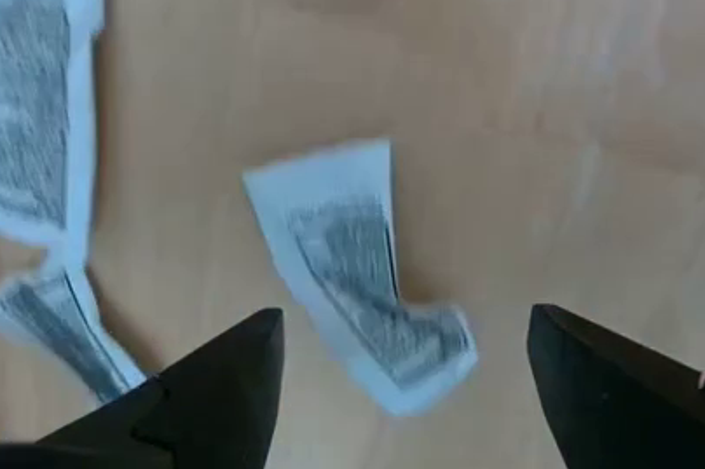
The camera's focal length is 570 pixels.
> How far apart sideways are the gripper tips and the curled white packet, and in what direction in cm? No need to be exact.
1 left
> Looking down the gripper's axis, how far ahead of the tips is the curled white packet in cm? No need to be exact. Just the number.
1
